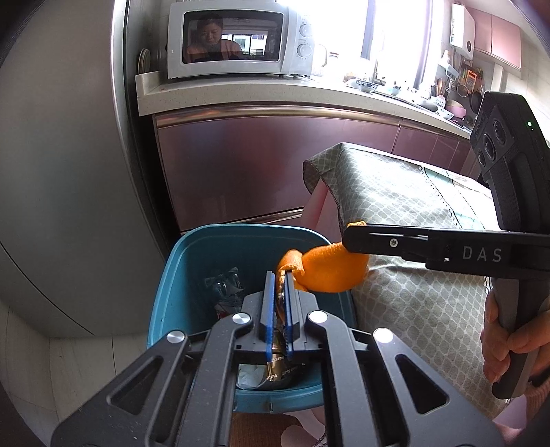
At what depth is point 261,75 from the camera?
52.3 centimetres

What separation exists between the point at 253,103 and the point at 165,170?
0.24 meters

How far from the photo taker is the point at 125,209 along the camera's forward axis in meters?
0.33

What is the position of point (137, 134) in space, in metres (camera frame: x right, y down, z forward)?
(-0.271, -0.171, 0.318)

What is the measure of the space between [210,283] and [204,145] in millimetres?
299

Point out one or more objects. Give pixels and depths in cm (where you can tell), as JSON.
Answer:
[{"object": "bright window", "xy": [395, 34]}, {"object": "white microwave", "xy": [237, 38]}, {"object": "pale countertop", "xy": [275, 95], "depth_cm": 39.0}]

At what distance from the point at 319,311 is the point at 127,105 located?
41.5 centimetres

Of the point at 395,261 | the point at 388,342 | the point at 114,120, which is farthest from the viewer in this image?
the point at 114,120

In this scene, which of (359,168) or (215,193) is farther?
(215,193)

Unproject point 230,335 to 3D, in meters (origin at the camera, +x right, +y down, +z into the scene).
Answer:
(-0.017, 0.041, 0.069)

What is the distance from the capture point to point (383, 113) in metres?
0.53

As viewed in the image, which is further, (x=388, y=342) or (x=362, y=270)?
(x=362, y=270)

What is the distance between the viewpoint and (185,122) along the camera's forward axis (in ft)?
1.19

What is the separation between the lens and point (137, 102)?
30.0 cm

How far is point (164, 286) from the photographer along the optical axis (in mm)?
182

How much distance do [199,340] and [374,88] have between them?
2.736 ft

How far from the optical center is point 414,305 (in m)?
0.13

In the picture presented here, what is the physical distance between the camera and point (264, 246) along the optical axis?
0.871 feet
